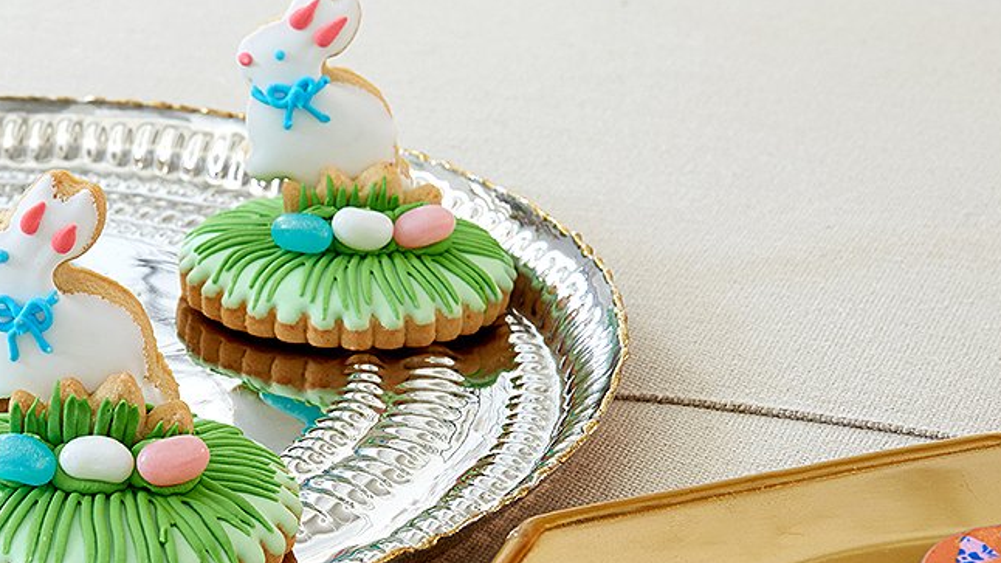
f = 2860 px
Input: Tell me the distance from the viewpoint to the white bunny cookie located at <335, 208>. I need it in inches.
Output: 25.7 inches
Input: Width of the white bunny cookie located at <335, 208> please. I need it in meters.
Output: 0.078 meters
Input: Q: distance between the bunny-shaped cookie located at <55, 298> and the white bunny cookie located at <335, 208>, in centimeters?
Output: 13.2 centimeters
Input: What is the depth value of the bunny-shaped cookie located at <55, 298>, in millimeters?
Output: 536 millimeters
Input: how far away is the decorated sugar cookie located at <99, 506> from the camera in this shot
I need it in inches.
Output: 21.0 inches
